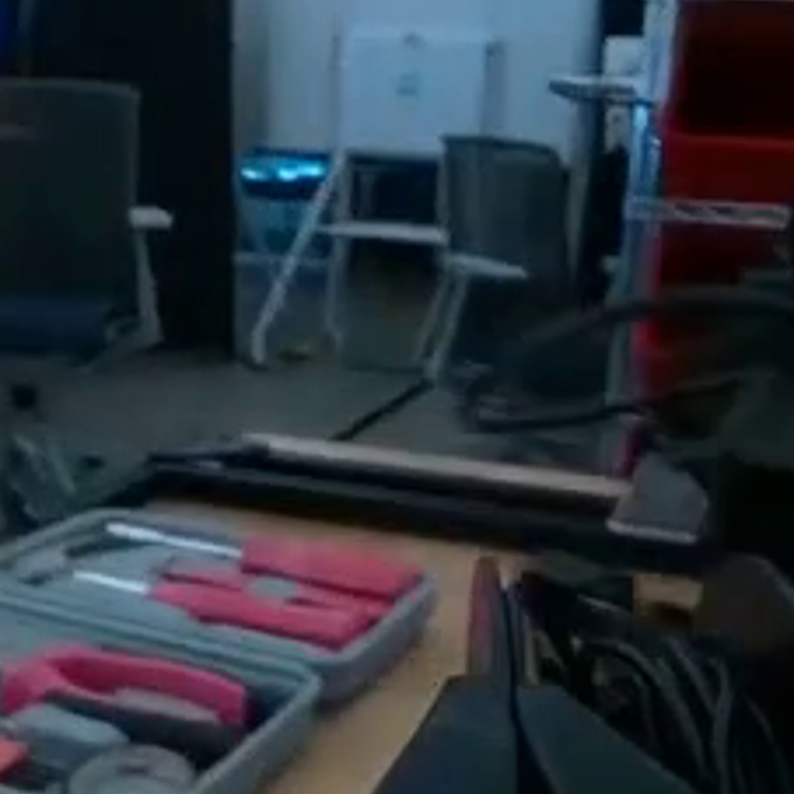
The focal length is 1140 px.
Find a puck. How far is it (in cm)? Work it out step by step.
Pixel: (134, 781)
Opposite edges: (68, 783), (190, 783)
Size in the image = 190 - 68 = 122 px
Real size: about 3.9 cm
Depth = focal length * real size / size in the image = 1140 * 3.9 / 122 = 36.4 cm
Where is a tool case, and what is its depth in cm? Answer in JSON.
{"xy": [1, 631], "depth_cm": 46.2}
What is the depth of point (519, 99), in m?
4.28
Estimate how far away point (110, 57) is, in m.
3.87
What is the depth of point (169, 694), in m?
0.43
